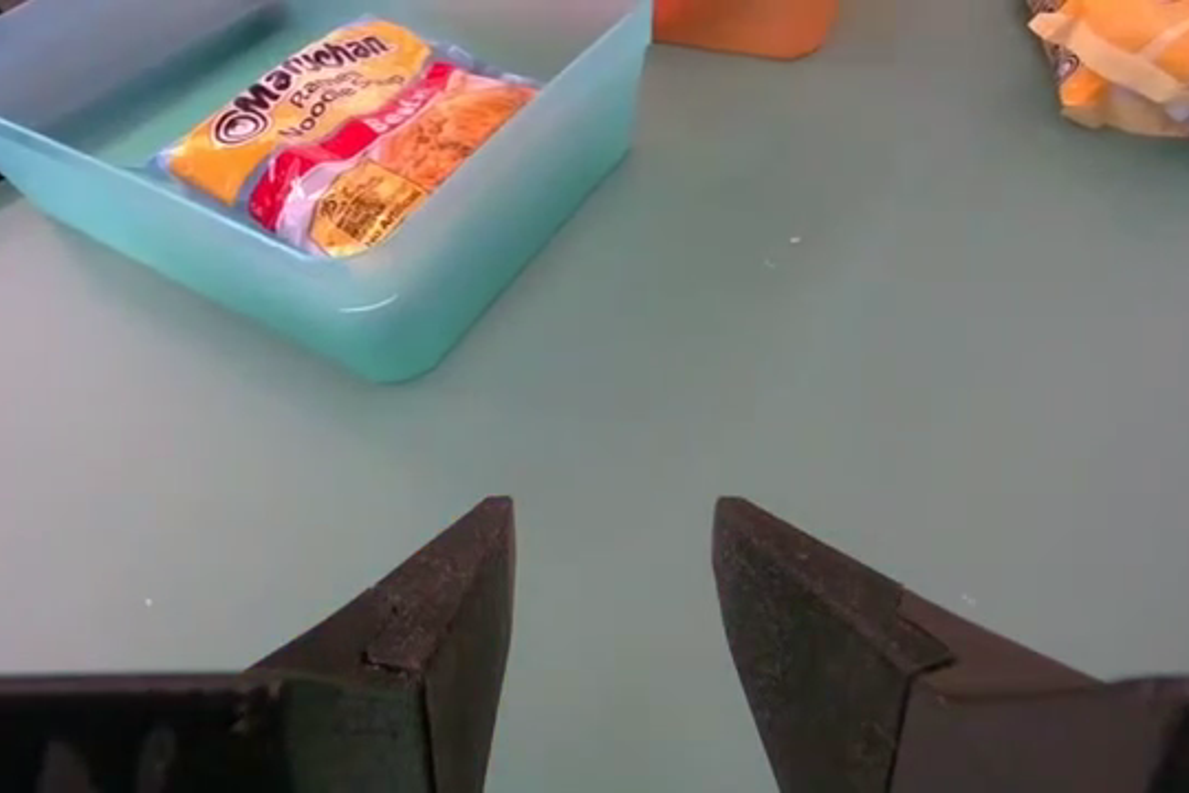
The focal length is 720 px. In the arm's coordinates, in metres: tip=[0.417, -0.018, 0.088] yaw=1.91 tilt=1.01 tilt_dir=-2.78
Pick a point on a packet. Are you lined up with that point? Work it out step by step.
Packet: at (326, 153)
Spot straight below the gripper: (604, 706)
Gap right in the image: about -0.095 m
Gap up in the image: about 0.186 m
Image right, in the arm's axes = (cos(yaw), sin(yaw)) = (cos(1.91), sin(1.91)) = (-0.333, 0.943)
Image up, in the arm's axes = (-sin(yaw), cos(yaw)) = (-0.943, -0.333)
Move = gap right * image right + gap up * image up = -0.095 * (-0.333, 0.943) + 0.186 * (-0.943, -0.333) = (-0.144, -0.152) m
Goal = tip + move = (0.417, -0.018) + (-0.144, -0.152) = (0.273, -0.170) m
Length of the move = sqrt((-0.144)^2 + (-0.152)^2) = 0.209 m
Lined up (within 0.02 m)? 0.209 >= 0.02, so no
